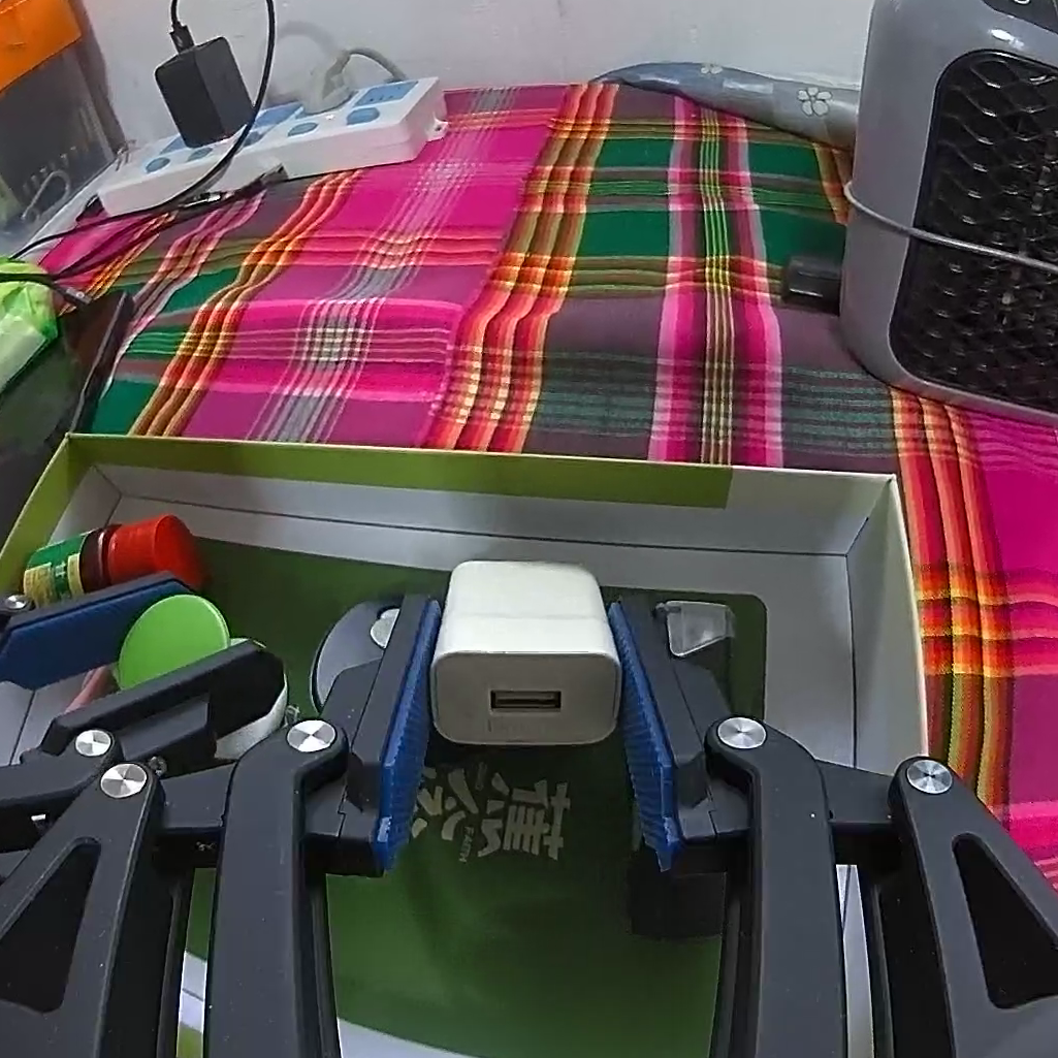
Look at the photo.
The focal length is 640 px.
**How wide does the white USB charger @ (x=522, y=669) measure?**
Around 1.2 inches

